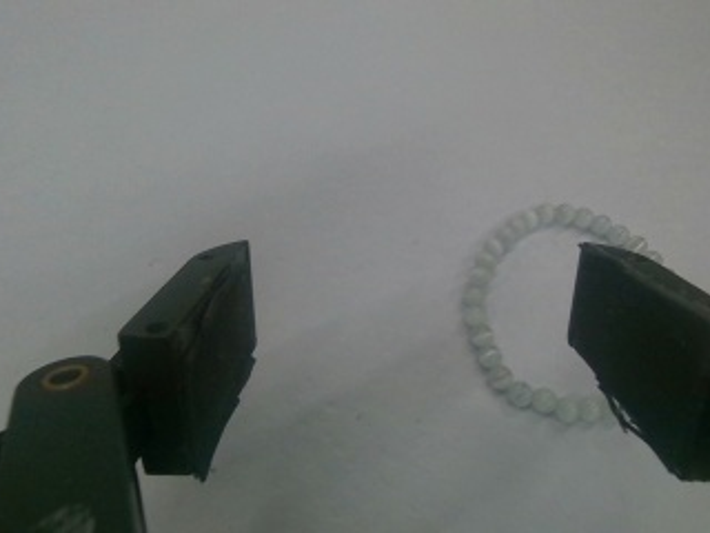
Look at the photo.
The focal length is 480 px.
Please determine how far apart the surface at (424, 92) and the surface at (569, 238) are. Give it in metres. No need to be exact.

~0.07 m

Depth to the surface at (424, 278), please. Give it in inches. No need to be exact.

~5 in

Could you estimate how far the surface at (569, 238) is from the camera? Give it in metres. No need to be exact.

~0.14 m

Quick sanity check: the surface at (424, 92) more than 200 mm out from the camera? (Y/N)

N

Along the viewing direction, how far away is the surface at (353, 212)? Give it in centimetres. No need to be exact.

~14 cm

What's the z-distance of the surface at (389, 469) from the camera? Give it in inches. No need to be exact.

~4 in

